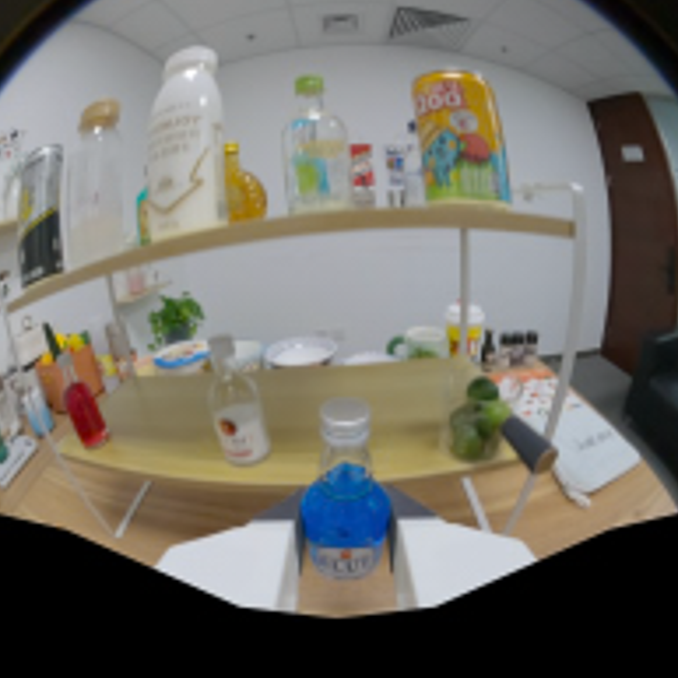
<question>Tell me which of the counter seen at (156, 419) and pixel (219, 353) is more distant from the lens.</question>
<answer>The counter seen at (156, 419)</answer>
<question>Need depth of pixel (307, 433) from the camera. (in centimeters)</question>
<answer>25.1 centimeters</answer>
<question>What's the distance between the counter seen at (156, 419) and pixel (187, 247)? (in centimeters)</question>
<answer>22.3 centimeters</answer>
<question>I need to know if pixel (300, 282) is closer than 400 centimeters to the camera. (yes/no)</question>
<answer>Yes</answer>
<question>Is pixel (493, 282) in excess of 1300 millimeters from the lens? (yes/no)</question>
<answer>Yes</answer>
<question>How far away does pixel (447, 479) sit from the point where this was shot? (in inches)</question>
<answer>7.7 inches</answer>
